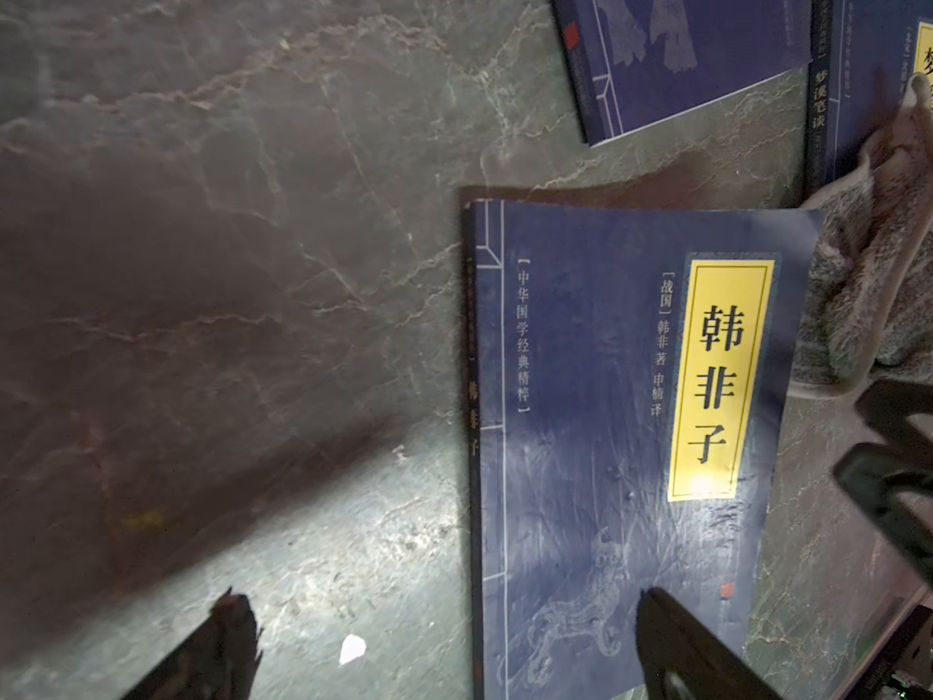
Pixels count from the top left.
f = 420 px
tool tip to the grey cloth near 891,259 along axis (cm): 15.5
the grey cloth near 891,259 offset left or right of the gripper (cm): right 22.8
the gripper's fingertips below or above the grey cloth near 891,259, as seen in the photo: below
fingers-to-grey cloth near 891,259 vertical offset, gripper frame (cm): up 3.9
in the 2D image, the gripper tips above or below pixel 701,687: above
